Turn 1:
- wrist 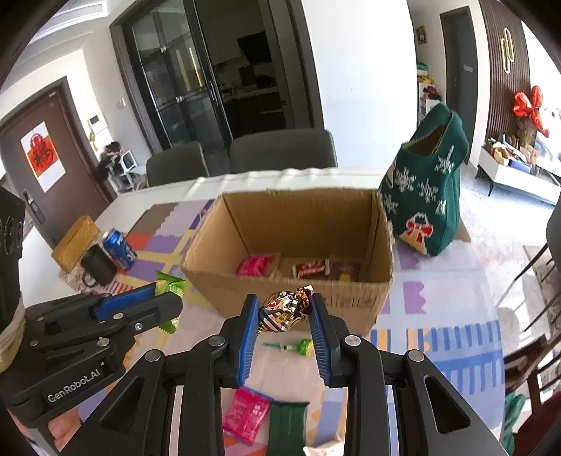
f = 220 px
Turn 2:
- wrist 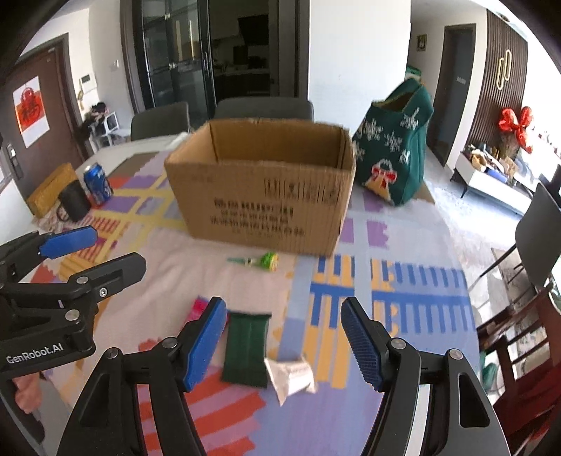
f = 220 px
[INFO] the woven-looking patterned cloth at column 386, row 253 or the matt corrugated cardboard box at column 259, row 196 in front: the matt corrugated cardboard box
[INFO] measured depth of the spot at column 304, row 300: 27.6cm
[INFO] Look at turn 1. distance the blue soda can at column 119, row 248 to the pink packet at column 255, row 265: 38.5cm
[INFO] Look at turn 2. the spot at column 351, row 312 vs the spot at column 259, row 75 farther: the spot at column 259, row 75
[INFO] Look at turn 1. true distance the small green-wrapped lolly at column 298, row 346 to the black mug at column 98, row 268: 55.3cm
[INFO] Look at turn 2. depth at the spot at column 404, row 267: 30.4cm
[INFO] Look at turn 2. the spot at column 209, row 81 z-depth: 123.3cm
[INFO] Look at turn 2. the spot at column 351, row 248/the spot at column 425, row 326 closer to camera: the spot at column 425, row 326
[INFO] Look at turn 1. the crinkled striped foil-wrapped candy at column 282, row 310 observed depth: 11.1cm
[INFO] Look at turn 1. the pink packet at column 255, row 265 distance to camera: 36.0cm
